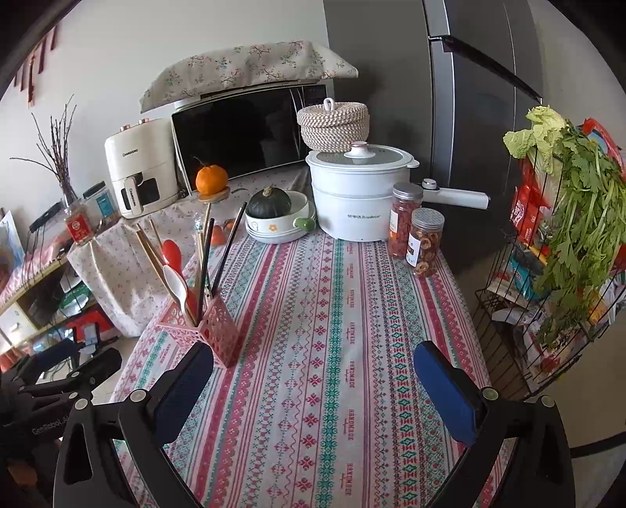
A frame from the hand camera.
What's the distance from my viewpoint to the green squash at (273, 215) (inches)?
19.9 in
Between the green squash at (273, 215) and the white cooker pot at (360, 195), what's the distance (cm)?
19.2 cm
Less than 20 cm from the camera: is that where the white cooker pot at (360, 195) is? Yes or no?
no
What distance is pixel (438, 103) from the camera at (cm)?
42.5 cm
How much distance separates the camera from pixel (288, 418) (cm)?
25.6 cm
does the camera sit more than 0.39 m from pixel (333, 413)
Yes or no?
no
